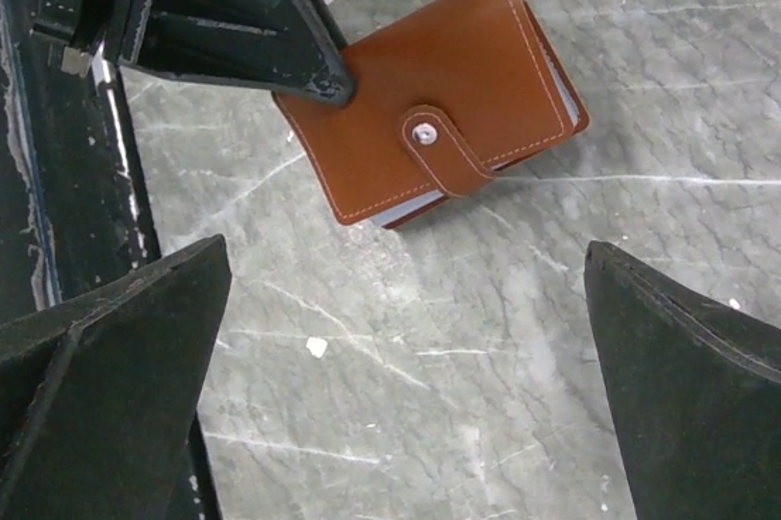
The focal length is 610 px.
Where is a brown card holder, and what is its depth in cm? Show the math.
Position in the image: (466, 103)
Edges: (316, 169), (549, 46)
Size in pixels = √((549 − 316)² + (169 − 46)²) = 263 px
Actual size ≈ 10.5 cm
Distance from the camera = focal length × actual size ÷ size in pixels = 610 × 10.5 ÷ 263 = 24.4 cm
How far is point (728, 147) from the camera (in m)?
0.25
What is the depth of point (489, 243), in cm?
27.2
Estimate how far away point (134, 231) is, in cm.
32.9
